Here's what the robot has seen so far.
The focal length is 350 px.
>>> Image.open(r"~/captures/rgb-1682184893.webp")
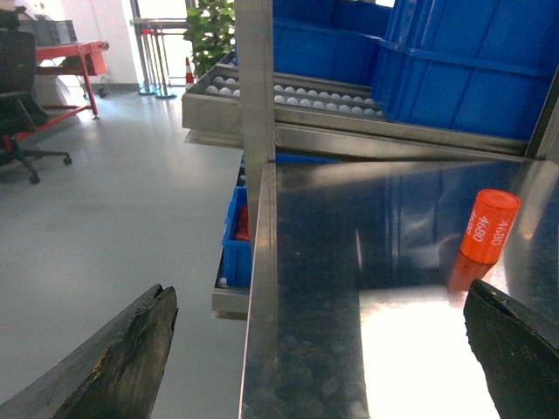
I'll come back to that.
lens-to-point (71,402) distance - 6.0cm
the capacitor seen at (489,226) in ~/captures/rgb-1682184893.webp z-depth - 41.4cm
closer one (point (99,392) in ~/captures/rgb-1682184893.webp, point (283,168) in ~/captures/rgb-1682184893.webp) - point (99,392) in ~/captures/rgb-1682184893.webp
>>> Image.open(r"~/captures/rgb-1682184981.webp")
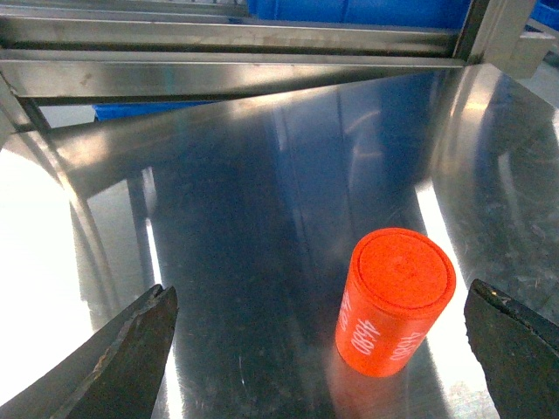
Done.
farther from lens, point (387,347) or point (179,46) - point (179,46)
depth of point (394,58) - 51.2cm
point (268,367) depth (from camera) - 21.0cm
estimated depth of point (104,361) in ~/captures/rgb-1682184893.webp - 6.9cm
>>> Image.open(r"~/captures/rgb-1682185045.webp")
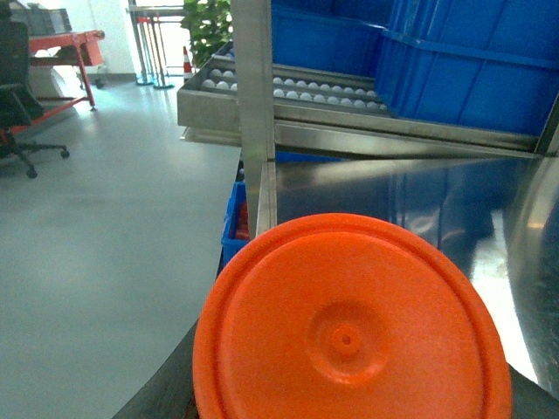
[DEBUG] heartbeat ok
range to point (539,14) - 66.6cm
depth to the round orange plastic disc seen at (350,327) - 6.6cm
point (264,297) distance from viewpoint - 6.6cm
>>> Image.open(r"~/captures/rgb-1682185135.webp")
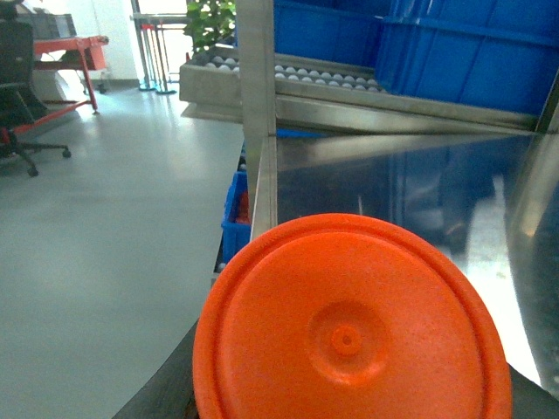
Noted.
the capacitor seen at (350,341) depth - 6.4cm
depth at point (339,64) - 113.1cm
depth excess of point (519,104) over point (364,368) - 72.6cm
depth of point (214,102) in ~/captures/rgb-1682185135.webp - 71.6cm
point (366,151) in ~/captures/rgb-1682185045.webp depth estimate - 71.8cm
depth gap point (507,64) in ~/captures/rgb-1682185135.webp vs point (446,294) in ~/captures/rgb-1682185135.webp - 68.0cm
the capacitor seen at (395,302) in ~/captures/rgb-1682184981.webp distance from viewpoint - 15.1cm
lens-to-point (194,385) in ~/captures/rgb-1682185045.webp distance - 6.3cm
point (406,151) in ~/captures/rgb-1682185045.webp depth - 72.2cm
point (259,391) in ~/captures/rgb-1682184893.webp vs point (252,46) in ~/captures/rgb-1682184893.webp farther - point (252,46) in ~/captures/rgb-1682184893.webp
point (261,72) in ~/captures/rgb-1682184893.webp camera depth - 64.1cm
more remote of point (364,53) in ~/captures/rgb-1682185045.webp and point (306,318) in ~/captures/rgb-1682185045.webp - point (364,53) in ~/captures/rgb-1682185045.webp
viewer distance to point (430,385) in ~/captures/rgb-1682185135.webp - 6.2cm
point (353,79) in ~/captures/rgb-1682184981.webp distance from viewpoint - 49.2cm
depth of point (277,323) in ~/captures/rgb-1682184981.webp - 23.1cm
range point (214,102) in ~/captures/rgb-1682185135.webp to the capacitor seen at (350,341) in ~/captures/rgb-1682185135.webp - 71.7cm
